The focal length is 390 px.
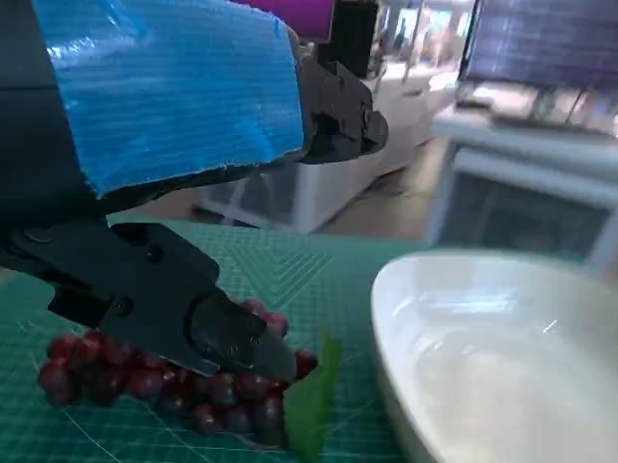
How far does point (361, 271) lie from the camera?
0.407 meters

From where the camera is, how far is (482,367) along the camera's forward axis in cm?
29.3

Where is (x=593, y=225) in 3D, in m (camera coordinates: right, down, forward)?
(0.987, -0.023, 1.341)

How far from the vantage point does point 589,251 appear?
4.567 feet

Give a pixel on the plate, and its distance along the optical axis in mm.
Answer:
(510, 370), 293 mm

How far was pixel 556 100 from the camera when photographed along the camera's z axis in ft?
4.315

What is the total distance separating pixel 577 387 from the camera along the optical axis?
0.284 meters

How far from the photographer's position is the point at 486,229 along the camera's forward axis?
1565 mm

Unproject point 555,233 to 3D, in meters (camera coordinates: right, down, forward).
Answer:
(0.917, 0.009, 1.438)

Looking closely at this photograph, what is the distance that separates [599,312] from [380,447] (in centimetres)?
22.3

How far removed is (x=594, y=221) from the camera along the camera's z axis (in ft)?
4.368

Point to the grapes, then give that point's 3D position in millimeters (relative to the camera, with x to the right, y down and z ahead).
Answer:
[131,382], at (-93, 79, 202)

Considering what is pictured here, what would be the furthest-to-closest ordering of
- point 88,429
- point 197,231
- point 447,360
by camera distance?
point 197,231 > point 447,360 > point 88,429

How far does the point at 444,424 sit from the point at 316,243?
9.72 inches

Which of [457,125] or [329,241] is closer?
[329,241]

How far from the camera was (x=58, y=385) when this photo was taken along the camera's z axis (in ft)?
0.673

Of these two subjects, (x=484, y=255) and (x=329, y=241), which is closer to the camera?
(x=484, y=255)

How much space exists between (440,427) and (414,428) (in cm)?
5.9

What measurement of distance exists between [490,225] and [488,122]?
0.480 m
